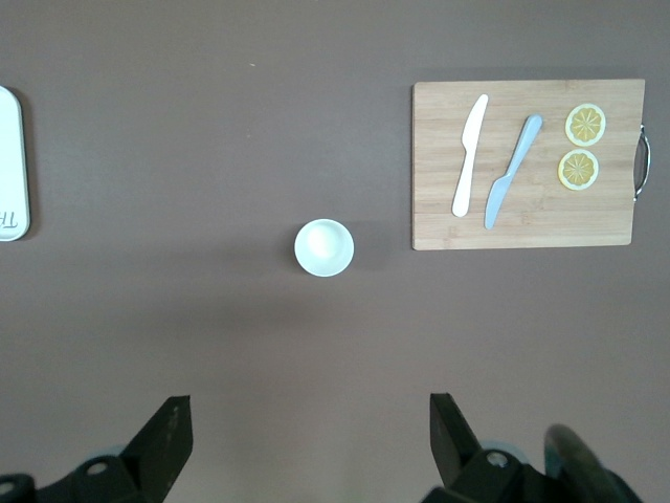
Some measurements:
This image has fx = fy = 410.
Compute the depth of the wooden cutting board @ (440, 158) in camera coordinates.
The depth is 583 mm.
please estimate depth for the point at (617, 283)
Maybe 628 mm.
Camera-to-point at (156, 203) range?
Roughly 599 mm.
